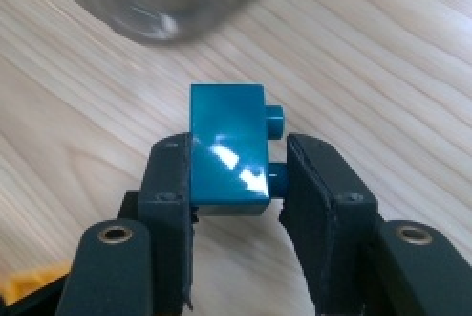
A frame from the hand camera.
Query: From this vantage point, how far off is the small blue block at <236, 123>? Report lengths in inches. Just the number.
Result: 3.6
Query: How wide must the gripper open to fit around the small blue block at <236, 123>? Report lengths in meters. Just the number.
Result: 0.016
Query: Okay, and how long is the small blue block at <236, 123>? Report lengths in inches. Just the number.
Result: 1.1
